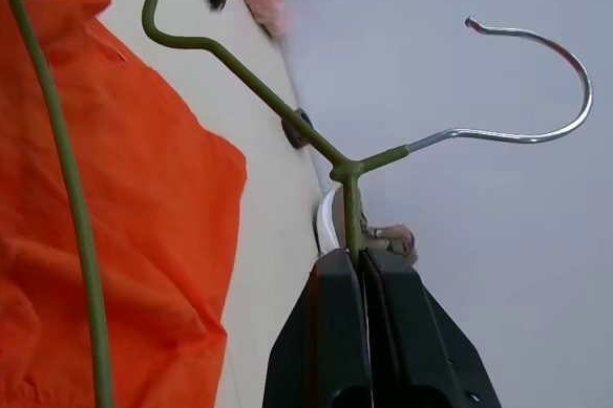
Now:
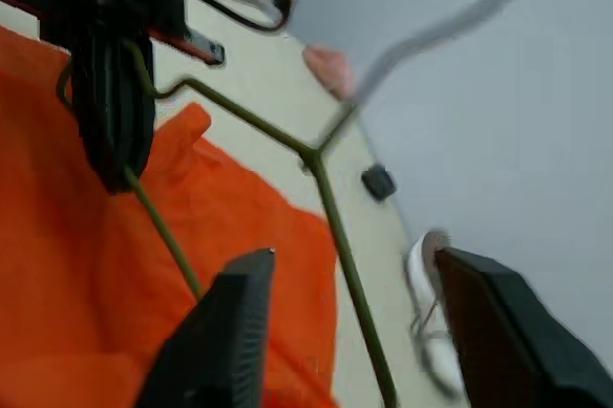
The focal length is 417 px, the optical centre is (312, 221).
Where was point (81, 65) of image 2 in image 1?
out of view
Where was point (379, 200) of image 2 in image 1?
[297, 147]
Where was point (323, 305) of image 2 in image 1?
[224, 231]
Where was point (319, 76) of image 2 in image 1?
[251, 5]
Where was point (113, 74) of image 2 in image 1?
out of view
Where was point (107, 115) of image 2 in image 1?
out of view
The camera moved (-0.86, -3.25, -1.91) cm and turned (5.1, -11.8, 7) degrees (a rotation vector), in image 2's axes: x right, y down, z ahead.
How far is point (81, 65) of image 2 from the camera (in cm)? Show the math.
Same point in image 1: out of view, so can't triangulate
Estimated depth ≈ 18.5 cm
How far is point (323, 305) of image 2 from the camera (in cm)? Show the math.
Same point in image 1: (224, 231)
Lens distortion: small
Without the rotation = (224, 231) rotated by (-5.1, 11.8, -7) degrees = (315, 273)
Shift in y = 273 - 305 = -32 px
Pixels from centre = 273 - 221 = 52 px
Depth = (focal length · move down - pixels from centre · move ahead) / shift = (417 · (-3.25) - 52 · (-1.91)) / (-32) = (-1355.25 - (-99.32)) / (-32) = -1255.93 / (-32) = 39.2 cm
